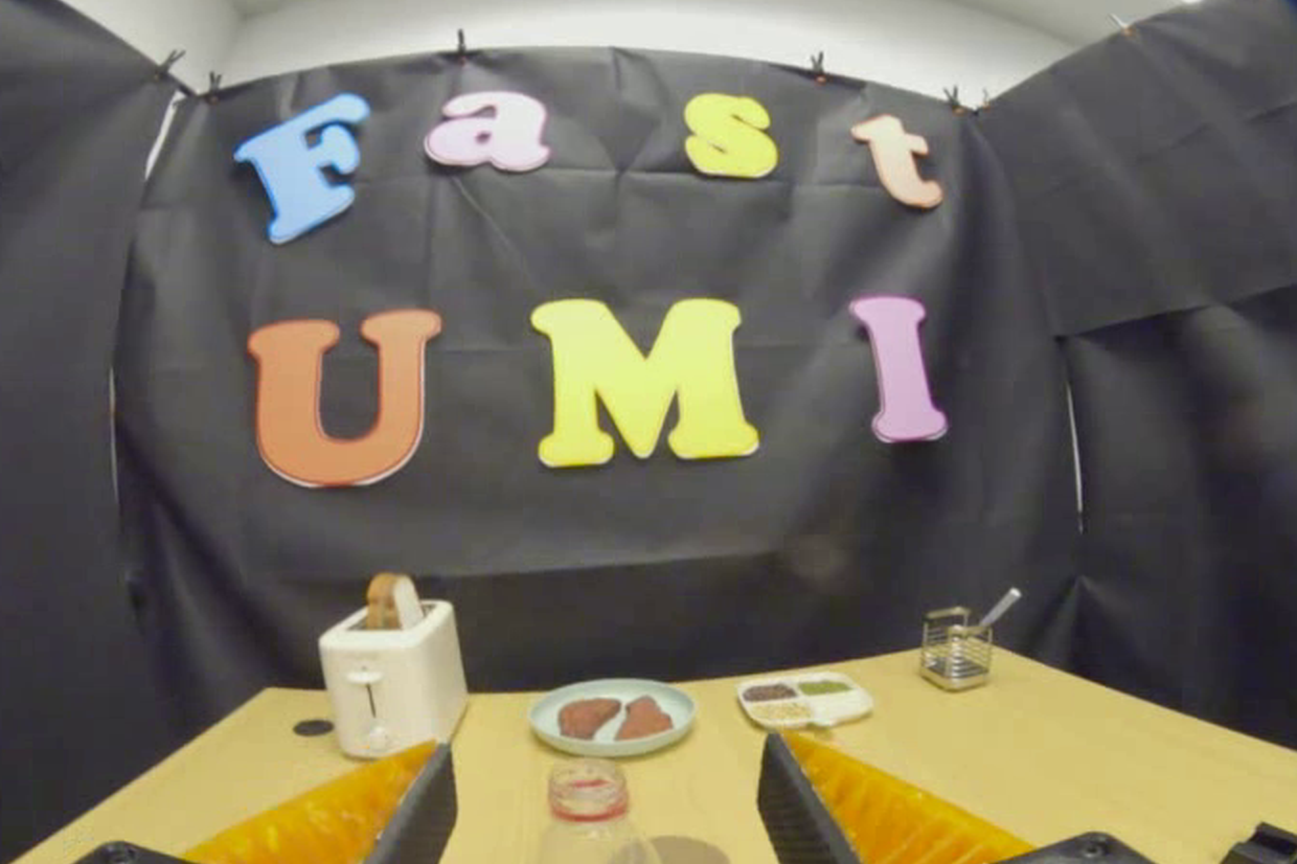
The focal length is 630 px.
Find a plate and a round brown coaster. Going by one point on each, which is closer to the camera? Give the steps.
Plate: pixel (623, 692), depth ≈ 79.2 cm
Round brown coaster: pixel (690, 859), depth ≈ 40.5 cm
Comparison: 40.5 < 79.2
Answer: round brown coaster
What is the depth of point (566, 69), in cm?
94.2
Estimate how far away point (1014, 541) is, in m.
1.00
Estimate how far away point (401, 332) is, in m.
0.90
